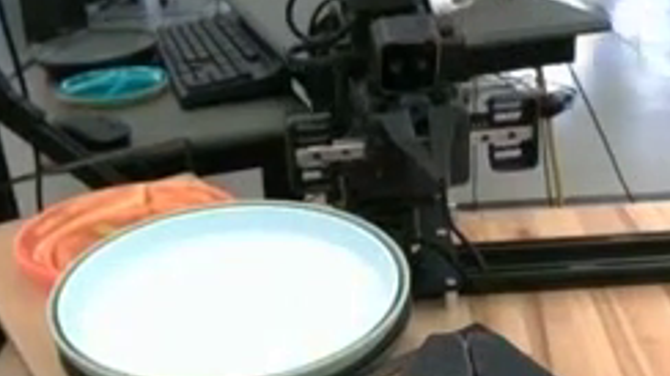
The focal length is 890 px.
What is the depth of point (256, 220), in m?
0.571
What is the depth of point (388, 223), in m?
0.833
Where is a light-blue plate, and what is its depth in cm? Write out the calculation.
Pixel: (234, 303)
Endpoints: (50, 307), (407, 307)
Size in pixels = 407 - 50 = 357 px
True size ≈ 19.1 cm
Distance from the camera = focal length * true size / size in pixels = 890 * 19.1 / 357 = 47.6 cm
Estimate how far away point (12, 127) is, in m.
0.781
